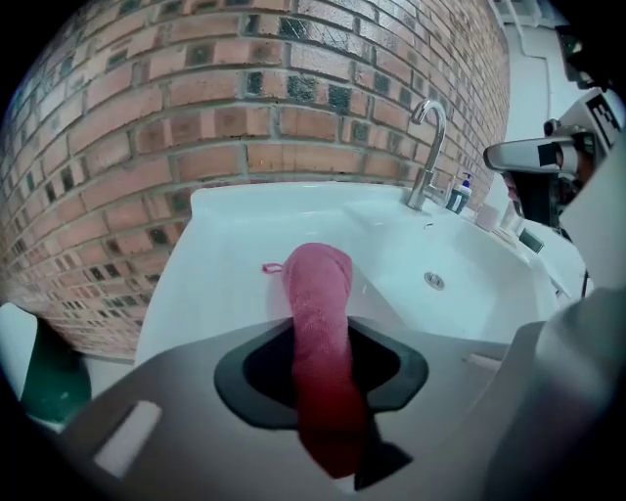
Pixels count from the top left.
### Need the closer of the cloth at [318, 289] and point [417, 186] to the camera.
Depth-wise, of the cloth at [318, 289] and point [417, 186], the nearer is the cloth at [318, 289].

### Now find how far point [366, 143] is from the cloth at [318, 289].
As the crow flies, the cloth at [318, 289] to point [366, 143] is 33.1 centimetres.

### What distance is point [266, 150] from the camera at?
Along the camera's viewing axis, point [266, 150] is 22.0 centimetres out.

### For this image, determine the depth of point [328, 377].
The depth of point [328, 377] is 7.1 centimetres.

### Depth check: is point [366, 143] in front of point [242, 230] from the camera's point of view? (Y/N)
N

### the camera and point [329, 202] more than 40 centimetres apart? (Y/N)
N

### how far is point [194, 151] from point [328, 377] in real life
distance from point [328, 377] to point [194, 151] is roughly 32.3 centimetres

### Distance, point [266, 150] to point [242, 230]?
Going straight from point [266, 150] to point [242, 230] covers 14.4 centimetres.

